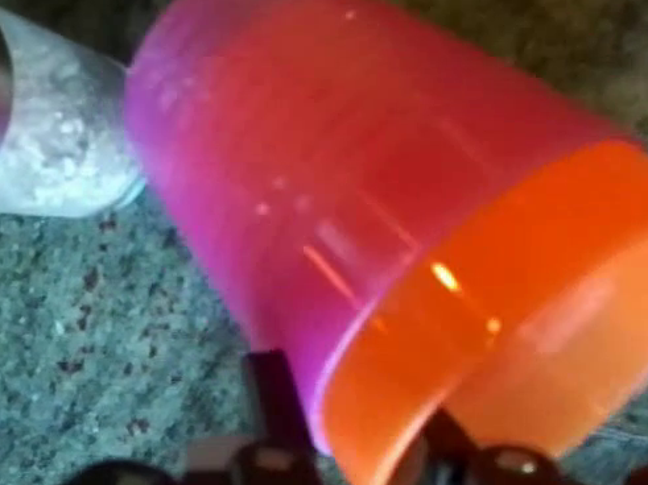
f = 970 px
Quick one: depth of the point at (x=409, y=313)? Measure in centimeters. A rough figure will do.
around 14 centimeters
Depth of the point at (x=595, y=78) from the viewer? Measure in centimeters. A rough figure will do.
around 23 centimeters
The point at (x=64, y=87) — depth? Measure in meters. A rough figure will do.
around 0.18 meters
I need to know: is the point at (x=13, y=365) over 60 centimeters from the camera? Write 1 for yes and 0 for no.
0
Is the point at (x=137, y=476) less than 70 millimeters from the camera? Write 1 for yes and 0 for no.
0
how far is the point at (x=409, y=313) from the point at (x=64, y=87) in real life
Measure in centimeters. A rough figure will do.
around 8 centimeters
